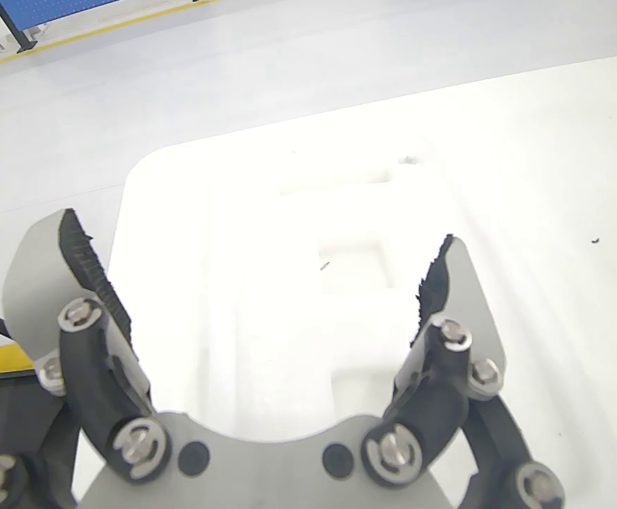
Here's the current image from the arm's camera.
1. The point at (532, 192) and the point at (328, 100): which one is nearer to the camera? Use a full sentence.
In the depth comparison of the point at (532, 192) and the point at (328, 100), the closer one is the point at (532, 192).
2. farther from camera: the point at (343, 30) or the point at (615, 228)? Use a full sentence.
Of the point at (343, 30) and the point at (615, 228), the one sitting further away is the point at (343, 30).
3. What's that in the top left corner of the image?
It's part of a blue panel with a dark support below it.
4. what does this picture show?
It shows an open robot gripper above a very bright white surface with shallow recesses, with a light grey floor behind it.
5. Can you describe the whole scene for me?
A two-fingered gripper with grey and black parts is open over a bright white surface with a rounded corner and some faint rectangular recesses. A few small dark specks are on the white area. Beyond it is a pale grey floor with a yellow line and part of something blue at the top left.
